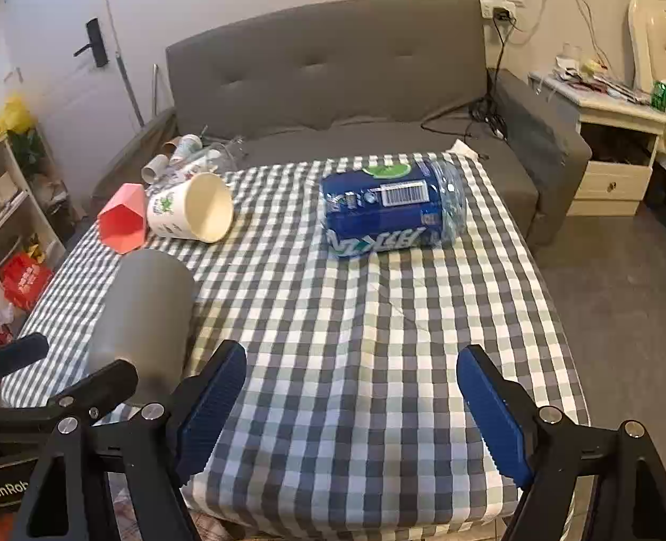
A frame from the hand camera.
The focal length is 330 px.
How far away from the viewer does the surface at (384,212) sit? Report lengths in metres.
0.240 metres
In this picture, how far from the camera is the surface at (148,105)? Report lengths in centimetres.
118.6 centimetres
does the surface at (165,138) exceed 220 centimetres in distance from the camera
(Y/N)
N
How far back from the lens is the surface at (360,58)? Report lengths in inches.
35.8 inches
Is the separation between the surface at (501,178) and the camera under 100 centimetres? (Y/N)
Y
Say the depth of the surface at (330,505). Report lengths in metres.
0.145 metres
